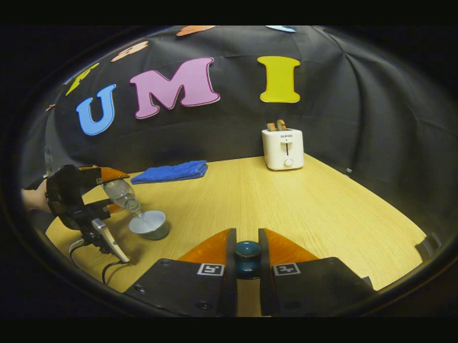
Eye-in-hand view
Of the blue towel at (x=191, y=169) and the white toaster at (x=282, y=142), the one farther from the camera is the blue towel.
